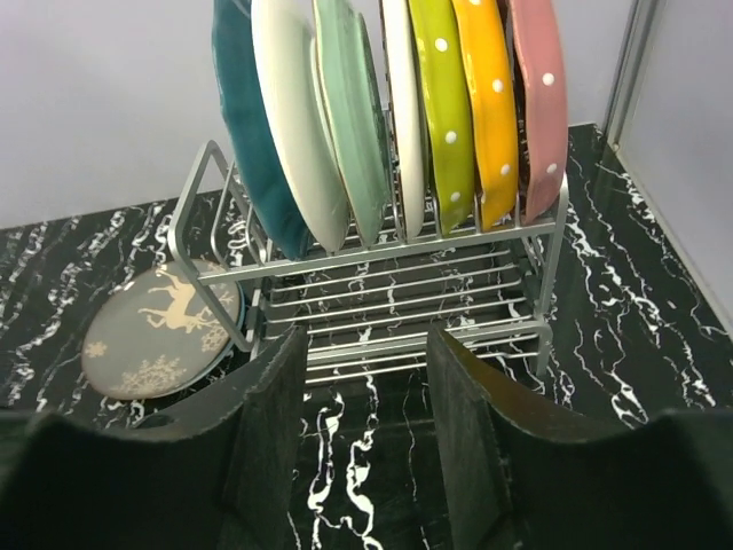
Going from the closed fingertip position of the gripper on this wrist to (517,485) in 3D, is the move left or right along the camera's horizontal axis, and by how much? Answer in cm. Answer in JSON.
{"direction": "right", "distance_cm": 2.1}

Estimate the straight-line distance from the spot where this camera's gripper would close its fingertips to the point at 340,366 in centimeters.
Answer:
37.8

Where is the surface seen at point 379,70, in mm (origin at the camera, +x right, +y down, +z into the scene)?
(12, -299, 637)

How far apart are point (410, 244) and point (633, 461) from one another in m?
0.314

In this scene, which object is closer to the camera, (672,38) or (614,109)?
(672,38)

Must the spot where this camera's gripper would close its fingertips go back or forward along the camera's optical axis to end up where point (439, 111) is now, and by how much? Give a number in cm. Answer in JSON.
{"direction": "forward", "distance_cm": 10.1}

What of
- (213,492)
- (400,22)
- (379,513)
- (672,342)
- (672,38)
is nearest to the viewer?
(213,492)

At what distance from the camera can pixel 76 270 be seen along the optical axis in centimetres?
72.8

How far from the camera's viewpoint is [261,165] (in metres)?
0.276

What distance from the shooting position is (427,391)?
48.6 centimetres

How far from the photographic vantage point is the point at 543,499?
0.055 meters

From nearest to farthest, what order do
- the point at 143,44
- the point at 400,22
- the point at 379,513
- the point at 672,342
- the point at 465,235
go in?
the point at 400,22 < the point at 465,235 < the point at 379,513 < the point at 672,342 < the point at 143,44

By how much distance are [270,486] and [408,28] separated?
0.776ft

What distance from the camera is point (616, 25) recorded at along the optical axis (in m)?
0.597

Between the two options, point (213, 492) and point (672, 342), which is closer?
point (213, 492)

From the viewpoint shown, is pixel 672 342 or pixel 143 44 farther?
pixel 143 44

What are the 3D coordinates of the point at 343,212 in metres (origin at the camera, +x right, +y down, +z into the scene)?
(-0.020, -0.049, 0.327)

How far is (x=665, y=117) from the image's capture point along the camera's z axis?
0.568 metres

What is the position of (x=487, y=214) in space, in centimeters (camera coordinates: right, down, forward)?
(7.9, -4.4, 30.4)

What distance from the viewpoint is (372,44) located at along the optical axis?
1.987 ft

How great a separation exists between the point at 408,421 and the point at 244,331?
23.7cm

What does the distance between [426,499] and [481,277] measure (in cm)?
26.8

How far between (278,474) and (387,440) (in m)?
0.380

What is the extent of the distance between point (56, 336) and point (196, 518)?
0.728 m

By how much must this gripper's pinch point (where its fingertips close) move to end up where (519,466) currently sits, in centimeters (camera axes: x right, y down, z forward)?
(2.1, 0.5, -9.1)

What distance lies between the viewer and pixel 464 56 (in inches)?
9.57

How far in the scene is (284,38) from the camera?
266mm
